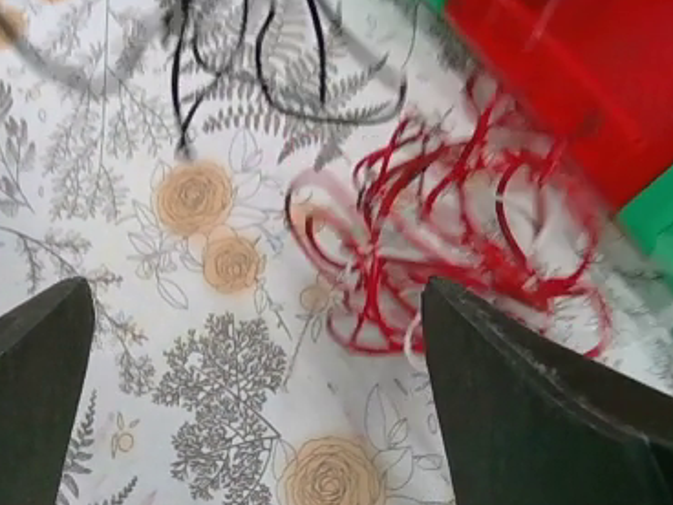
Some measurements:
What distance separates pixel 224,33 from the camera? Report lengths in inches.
14.8

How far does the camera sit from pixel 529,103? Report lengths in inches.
12.0

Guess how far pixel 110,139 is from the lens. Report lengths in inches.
14.3

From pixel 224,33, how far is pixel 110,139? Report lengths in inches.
3.3

